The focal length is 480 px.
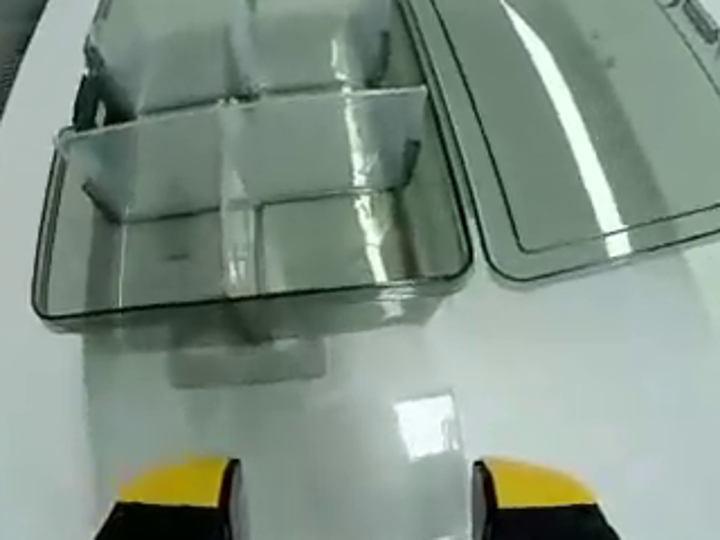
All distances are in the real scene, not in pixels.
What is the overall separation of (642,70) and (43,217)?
0.20m

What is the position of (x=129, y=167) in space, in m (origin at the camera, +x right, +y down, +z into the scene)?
(-0.072, -0.032, 0.134)

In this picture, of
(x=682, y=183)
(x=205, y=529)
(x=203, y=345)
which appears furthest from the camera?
(x=203, y=345)

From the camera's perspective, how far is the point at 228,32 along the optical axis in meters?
0.15

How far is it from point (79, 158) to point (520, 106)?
0.14m

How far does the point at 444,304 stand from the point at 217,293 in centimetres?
7.7

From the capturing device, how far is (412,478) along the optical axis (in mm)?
138

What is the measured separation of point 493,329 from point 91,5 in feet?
0.90

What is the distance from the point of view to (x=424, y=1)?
0.16 m

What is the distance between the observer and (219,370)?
0.15 m

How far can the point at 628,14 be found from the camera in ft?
0.47

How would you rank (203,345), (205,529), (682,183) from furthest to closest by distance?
(203,345), (682,183), (205,529)

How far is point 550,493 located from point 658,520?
0.328 feet

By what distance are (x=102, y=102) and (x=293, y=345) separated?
110 millimetres

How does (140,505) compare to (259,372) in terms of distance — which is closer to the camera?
(140,505)

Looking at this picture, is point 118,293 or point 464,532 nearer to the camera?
point 464,532

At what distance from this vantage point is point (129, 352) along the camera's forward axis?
148 mm

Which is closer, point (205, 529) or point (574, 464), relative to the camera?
point (205, 529)

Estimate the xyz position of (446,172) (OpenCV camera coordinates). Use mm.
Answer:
(23, -26, 124)

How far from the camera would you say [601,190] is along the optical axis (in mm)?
126

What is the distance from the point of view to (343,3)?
0.487ft

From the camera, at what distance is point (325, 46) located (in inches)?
6.64

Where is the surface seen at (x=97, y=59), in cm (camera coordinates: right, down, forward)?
(-9.4, -7.5, 14.0)
